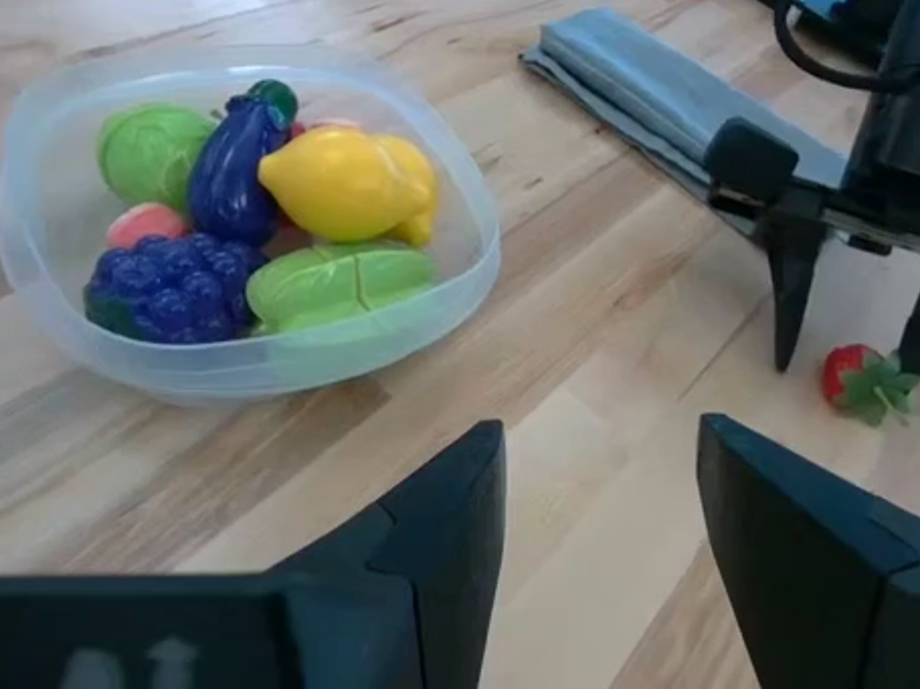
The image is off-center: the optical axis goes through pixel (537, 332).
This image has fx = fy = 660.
Taking the point where the gripper's fingers meet when closed as the origin, give the x, y, z location of the dark purple aubergine in mm along the camera axes, x right, y down, z forward.

(-124, -67, 134)

Determine where the pink toy ball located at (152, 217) lies with respect to the gripper's fingertips, reporting x, y, z in mm with camera axes x right, y down, z forward.

(-155, -62, 135)

